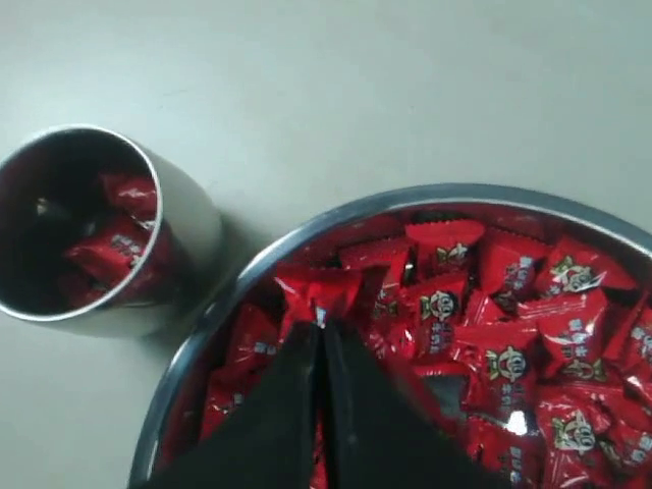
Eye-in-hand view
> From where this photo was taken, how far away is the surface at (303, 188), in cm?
23.6 centimetres or so.
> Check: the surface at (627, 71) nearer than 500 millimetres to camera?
Yes
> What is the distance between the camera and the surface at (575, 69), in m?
About 0.235 metres.
